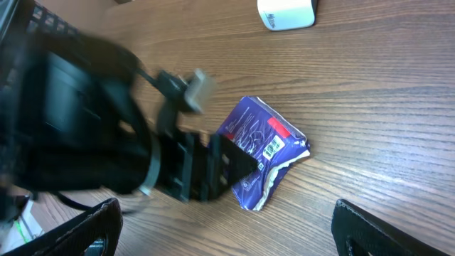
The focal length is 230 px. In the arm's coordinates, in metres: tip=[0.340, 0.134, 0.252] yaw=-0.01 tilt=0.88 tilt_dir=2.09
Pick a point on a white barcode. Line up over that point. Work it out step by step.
White barcode: pixel (275, 145)
Where the gripper would land: (328, 203)
Gap right in the picture ≈ -0.049 m
Gap up in the picture ≈ 0.075 m
Picture right, in the arm's axes = (cos(yaw), sin(yaw)) = (cos(-0.01), sin(-0.01)) = (1.000, -0.010)
Picture up, in the arm's axes = (-sin(yaw), cos(yaw)) = (0.010, 1.000)
Move = gap right · picture right + gap up · picture up = -0.049 · (1.000, -0.010) + 0.075 · (0.010, 1.000) = (-0.048, 0.075) m
Target = tip + move = (0.340, 0.134) + (-0.048, 0.075) = (0.292, 0.209) m
Length of the move = √((-0.048)² + 0.075²) = 0.089 m
Already lined up (within 0.02 m)? 0.089 ≥ 0.02, so no
